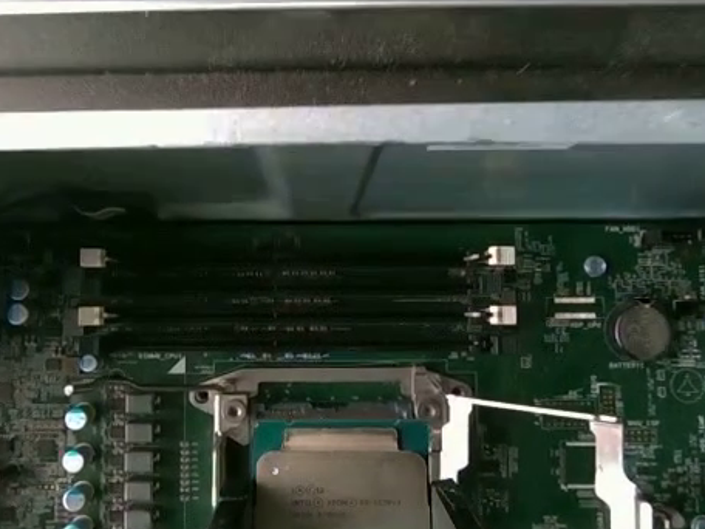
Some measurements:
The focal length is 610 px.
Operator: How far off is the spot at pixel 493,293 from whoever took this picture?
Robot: 222 mm.
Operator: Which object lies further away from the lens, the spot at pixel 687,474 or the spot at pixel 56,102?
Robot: The spot at pixel 687,474.
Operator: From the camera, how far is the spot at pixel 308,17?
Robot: 80 mm.
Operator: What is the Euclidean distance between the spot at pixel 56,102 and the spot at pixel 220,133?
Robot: 22 mm.
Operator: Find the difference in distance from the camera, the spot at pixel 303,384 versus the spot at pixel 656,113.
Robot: 140 mm.
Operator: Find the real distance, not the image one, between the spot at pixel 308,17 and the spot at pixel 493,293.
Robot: 159 mm.
